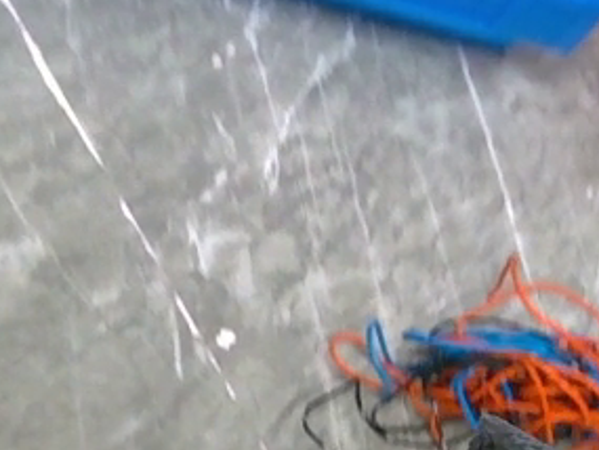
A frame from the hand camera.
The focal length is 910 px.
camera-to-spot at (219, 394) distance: 293 millimetres
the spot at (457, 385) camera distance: 308 millimetres
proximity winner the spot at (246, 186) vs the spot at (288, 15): the spot at (246, 186)
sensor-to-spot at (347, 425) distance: 307 millimetres
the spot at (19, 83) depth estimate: 324 millimetres
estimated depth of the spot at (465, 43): 442 millimetres
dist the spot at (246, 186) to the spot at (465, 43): 155 millimetres
